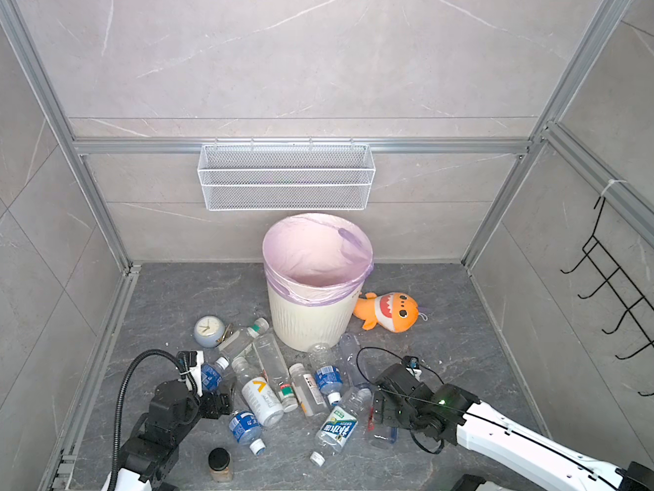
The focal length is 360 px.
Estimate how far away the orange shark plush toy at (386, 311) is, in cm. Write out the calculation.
True span ≈ 10.6 cm
Opposite edges: (385, 330), (387, 292)
Span in pixels = √((387 - 385)² + (330 - 292)²) = 38 px
Depth = focal length · true span / span in pixels = 360 · 10.6 / 38 = 100.4 cm
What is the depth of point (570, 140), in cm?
82.3
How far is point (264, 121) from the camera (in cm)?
89.5
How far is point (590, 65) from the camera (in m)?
0.78
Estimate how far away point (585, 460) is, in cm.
45.4
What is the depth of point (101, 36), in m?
0.76
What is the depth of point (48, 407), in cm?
88.7
